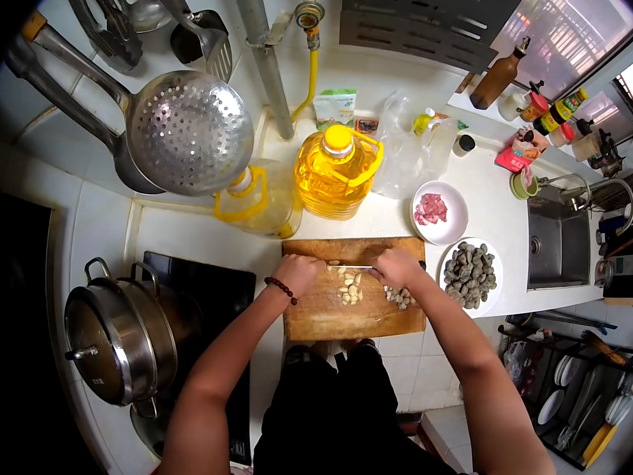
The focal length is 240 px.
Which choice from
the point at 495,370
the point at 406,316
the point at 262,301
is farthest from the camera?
the point at 406,316

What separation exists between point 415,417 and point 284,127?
1820 millimetres

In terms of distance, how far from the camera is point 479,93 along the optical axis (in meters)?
0.49

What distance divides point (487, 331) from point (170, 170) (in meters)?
1.86

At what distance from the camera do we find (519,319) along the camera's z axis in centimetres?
121.9

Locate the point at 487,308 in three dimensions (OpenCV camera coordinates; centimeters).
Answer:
(52.7, 22.7, 59.6)

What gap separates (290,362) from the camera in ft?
2.39

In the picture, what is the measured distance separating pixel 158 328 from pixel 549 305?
1.21m

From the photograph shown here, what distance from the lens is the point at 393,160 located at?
53.8 centimetres

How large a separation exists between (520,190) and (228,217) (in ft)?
2.97

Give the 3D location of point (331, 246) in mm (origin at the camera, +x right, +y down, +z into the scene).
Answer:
(39, 23, 645)

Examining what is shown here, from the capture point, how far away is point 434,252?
636 millimetres

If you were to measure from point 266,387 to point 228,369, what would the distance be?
35.8 centimetres

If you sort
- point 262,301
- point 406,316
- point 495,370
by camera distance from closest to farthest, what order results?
point 495,370, point 262,301, point 406,316

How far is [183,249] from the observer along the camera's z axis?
0.68 meters

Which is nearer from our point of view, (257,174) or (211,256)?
(257,174)

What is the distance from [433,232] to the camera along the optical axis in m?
0.60

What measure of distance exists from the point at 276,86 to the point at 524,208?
897 mm

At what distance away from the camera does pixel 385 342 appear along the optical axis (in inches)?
53.90

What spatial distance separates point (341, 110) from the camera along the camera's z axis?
60.8 cm

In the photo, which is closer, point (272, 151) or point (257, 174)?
point (257, 174)

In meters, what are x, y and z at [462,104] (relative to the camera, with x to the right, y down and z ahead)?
(0.422, -0.390, 0.537)
